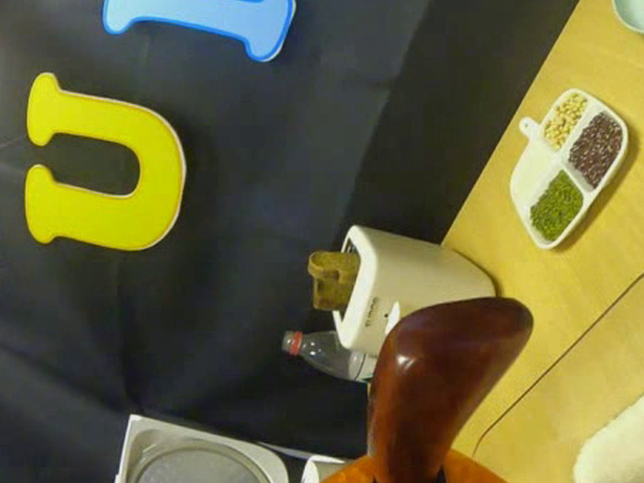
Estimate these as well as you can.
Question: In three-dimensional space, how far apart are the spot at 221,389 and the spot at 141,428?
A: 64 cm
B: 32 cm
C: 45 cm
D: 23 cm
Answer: C

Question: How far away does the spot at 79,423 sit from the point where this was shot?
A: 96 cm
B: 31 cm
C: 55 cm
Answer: A

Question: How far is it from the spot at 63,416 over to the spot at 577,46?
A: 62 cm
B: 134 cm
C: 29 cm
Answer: B

